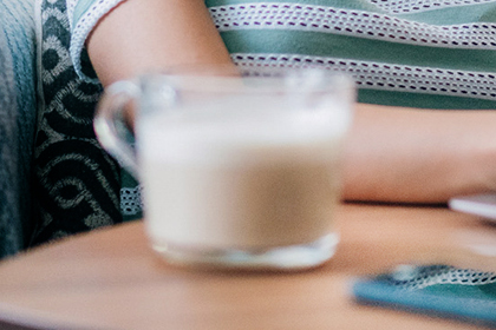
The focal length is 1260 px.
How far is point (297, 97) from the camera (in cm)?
55.3
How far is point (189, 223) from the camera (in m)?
0.57
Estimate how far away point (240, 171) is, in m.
0.56
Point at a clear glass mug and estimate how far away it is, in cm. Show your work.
Position in the image: (233, 163)
Endpoints: (93, 121), (339, 193)
Size in pixels = sqrt((339 - 93)^2 + (193 - 121)^2) = 256 px
True size: about 11.5 cm
Depth = focal length * true size / size in pixels = 1260 * 11.5 / 256 = 56.6 cm
